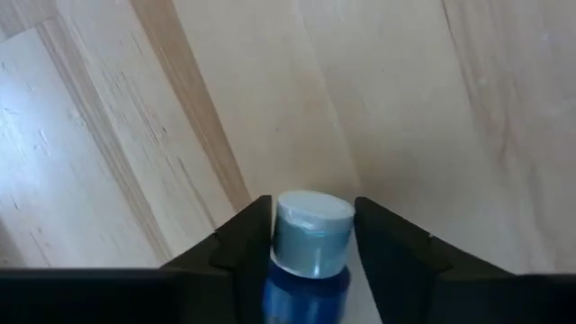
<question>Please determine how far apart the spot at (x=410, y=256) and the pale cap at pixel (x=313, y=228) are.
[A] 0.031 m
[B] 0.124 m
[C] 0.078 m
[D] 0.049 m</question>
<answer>A</answer>
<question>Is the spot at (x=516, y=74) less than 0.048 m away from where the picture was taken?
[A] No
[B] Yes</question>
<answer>A</answer>
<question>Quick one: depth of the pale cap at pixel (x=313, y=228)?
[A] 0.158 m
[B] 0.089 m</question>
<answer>B</answer>
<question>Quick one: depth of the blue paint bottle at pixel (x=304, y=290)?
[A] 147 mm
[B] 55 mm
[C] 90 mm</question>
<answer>C</answer>
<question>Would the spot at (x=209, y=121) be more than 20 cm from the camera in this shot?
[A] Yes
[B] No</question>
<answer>B</answer>
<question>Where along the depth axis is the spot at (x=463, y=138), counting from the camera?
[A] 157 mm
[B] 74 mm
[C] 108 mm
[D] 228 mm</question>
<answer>C</answer>
